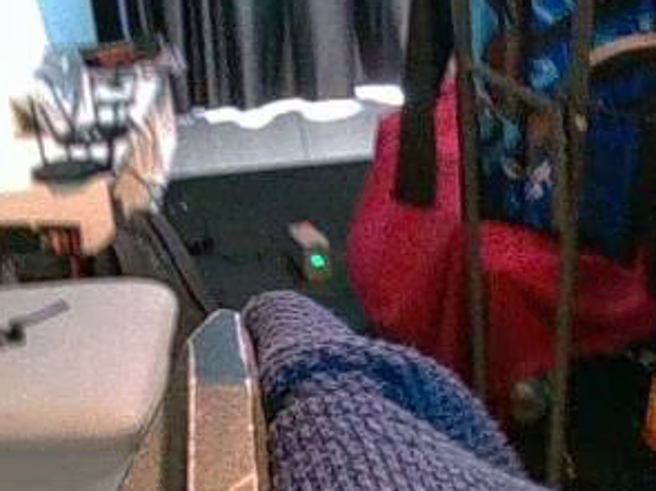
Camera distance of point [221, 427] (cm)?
~7.3 centimetres.

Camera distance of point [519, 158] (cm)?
~121.0 centimetres.

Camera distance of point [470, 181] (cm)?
~125.6 centimetres.

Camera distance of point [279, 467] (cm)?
~7.3 centimetres.

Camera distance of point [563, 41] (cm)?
~105.8 centimetres.

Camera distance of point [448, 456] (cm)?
~7.4 centimetres.

